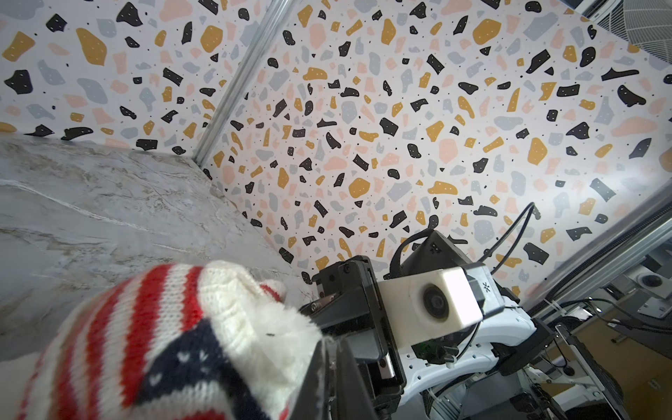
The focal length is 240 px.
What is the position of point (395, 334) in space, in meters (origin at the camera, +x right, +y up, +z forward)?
(0.051, -0.085, 0.190)

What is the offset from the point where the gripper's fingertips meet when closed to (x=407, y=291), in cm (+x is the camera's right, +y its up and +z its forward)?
(5.6, 0.3, 7.7)

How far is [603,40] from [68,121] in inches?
47.95

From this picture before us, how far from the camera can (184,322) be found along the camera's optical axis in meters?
0.087

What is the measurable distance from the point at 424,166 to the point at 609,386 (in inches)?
23.98

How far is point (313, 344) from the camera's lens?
0.132m

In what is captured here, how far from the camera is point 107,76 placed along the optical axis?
1.638 ft

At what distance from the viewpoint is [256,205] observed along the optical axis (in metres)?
0.813

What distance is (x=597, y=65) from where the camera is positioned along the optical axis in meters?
0.565

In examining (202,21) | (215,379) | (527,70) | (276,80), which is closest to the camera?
(215,379)

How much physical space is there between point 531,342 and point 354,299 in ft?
1.275

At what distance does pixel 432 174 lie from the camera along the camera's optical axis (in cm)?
68.4

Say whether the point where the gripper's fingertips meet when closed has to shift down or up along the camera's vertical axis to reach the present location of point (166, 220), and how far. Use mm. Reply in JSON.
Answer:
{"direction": "up", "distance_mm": 52}

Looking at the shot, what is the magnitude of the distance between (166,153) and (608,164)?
119.0 cm

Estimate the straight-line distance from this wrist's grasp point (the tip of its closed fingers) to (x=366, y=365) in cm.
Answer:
11.6

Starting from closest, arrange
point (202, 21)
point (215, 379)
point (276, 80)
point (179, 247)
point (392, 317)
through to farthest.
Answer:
point (215, 379), point (392, 317), point (179, 247), point (202, 21), point (276, 80)

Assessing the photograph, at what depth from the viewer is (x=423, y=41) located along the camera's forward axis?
2.144 feet

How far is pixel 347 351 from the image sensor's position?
8.5 cm

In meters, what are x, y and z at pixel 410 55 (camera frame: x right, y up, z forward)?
(0.222, 0.437, 0.664)

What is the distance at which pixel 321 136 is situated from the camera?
0.743 metres

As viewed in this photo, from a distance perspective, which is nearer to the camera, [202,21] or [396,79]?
[202,21]

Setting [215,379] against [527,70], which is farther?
[527,70]

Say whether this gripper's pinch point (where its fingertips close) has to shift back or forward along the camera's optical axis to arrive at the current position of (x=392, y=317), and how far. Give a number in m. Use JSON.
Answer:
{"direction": "forward", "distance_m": 0.097}

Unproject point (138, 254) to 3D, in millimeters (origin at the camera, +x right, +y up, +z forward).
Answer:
(-346, -56, 421)

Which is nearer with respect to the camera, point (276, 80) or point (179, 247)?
point (179, 247)

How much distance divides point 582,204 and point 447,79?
0.451 meters

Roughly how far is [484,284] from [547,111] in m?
0.709
